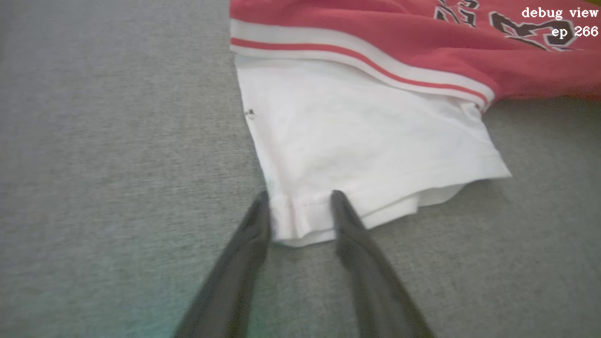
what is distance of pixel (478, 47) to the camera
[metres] 0.152 meters.
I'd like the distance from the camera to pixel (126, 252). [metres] 0.080 meters.
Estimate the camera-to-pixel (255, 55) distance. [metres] 0.144 meters.
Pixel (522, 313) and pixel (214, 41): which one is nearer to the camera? Pixel (522, 313).
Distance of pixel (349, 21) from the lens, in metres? 0.140 meters.
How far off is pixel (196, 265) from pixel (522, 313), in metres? 0.137 meters.
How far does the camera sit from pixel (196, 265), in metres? 0.081 meters.
